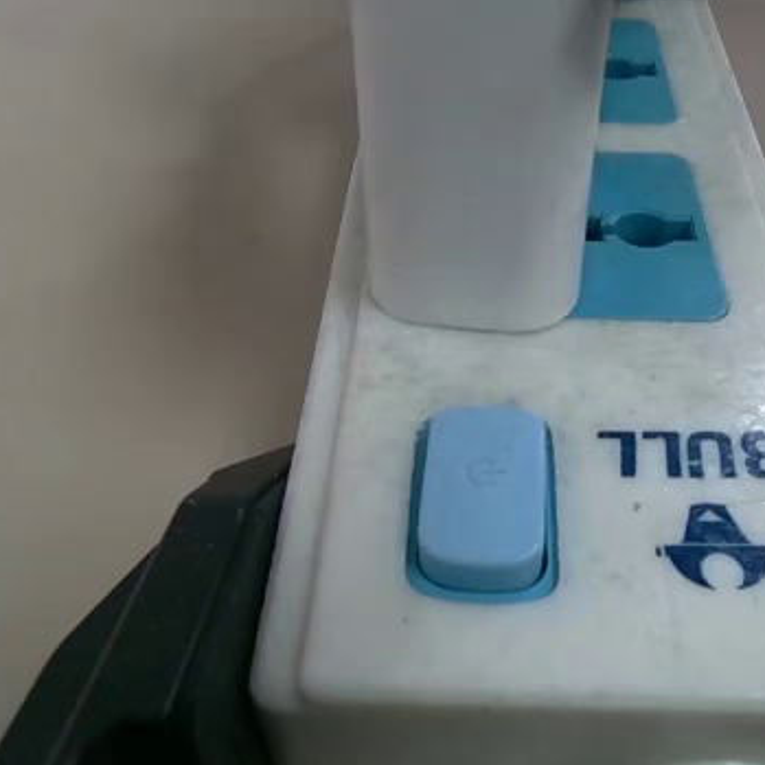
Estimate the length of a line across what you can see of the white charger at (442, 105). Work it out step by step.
True span ≈ 2.2 cm
Edge pixels: (358, 105), (599, 105)
Apparent span = 599 − 358 = 241 px
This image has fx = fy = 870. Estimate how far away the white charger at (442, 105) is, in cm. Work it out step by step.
Distance = focal length × true span ÷ apparent span = 870 × 2.2 ÷ 241 = 7.9 cm
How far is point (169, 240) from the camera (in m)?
0.147
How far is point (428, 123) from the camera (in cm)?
7.6
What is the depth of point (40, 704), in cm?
6.1
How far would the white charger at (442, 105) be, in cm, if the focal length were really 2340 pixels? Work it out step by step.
Distance = focal length × true span ÷ apparent span = 2340 × 2.2 ÷ 241 = 21.4 cm
